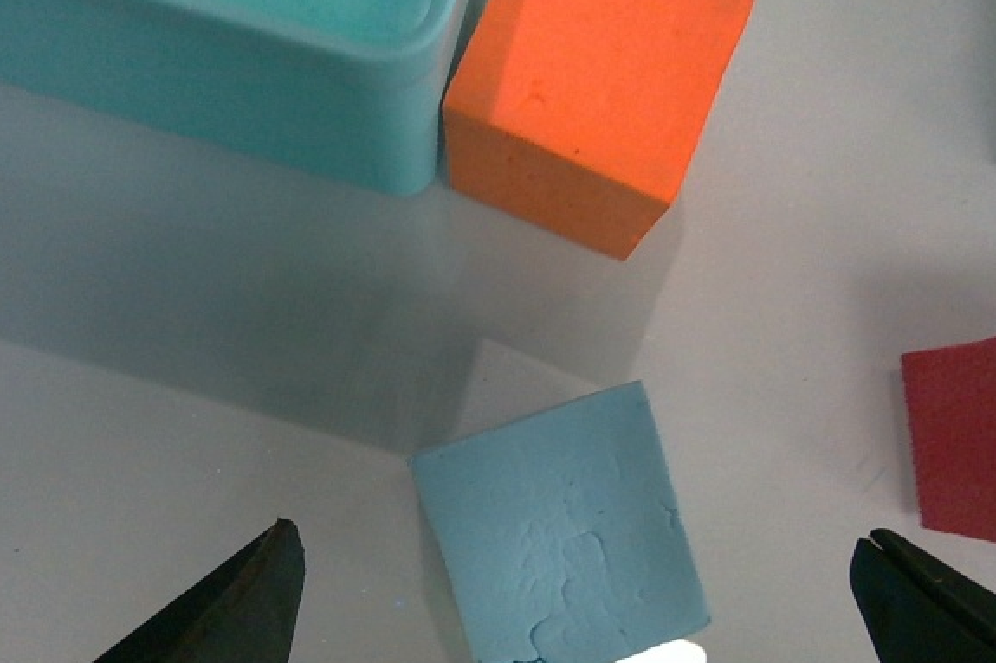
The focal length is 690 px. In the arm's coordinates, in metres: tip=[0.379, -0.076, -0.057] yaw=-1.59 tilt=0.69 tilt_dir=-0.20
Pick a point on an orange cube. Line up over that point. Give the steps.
Orange cube: at (586, 82)
Where the gripper would land: (510, 533)
Error right in the picture ≈ 0.015 m
Error up in the picture ≈ 0.109 m
Picture right, in the arm's axes = (cos(yaw), sin(yaw)) = (cos(-1.59), sin(-1.59)) = (-0.019, -1.000)
Picture up, in the arm's axes = (-sin(yaw), cos(yaw)) = (1.000, -0.019)
Move = error right * picture right + error up * picture up = 0.015 * (-0.019, -1.000) + 0.109 * (1.000, -0.019) = (0.109, -0.017) m
Target = tip + move = (0.379, -0.076) + (0.109, -0.017) = (0.488, -0.093) m
Length of the move = sqrt(0.109^2 + (-0.017)^2) = 0.110 m
Lined up to begin with (within 0.02 m)? 0.110 >= 0.02, so no
